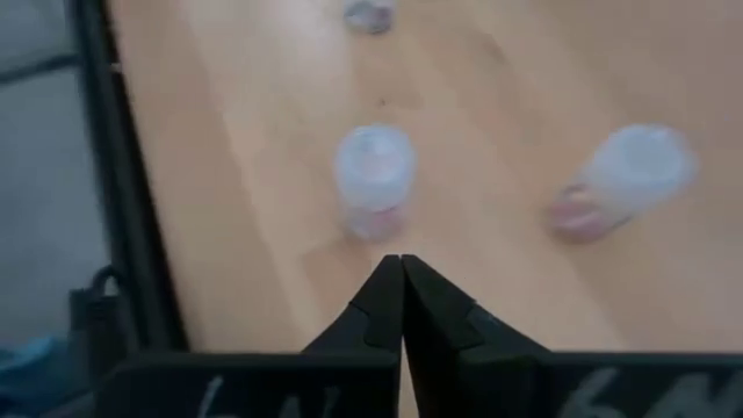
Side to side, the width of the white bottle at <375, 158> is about 3.1 centimetres.
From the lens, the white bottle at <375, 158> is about 15.5 centimetres away.
